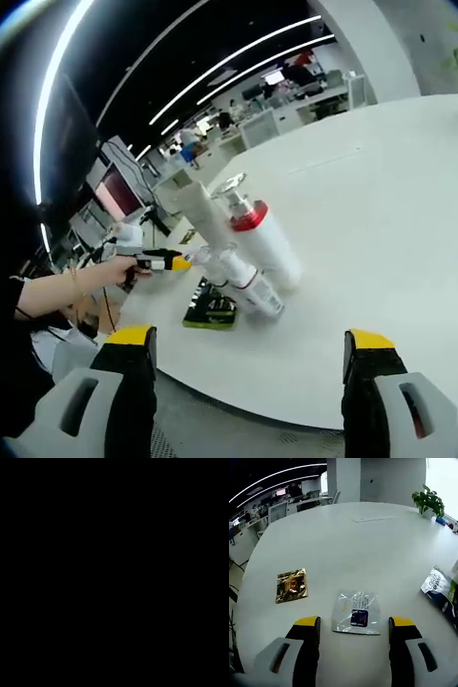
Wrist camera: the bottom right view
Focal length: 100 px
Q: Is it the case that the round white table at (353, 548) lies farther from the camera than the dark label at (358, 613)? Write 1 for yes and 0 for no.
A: 1
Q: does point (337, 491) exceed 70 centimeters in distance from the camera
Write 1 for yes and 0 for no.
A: 1
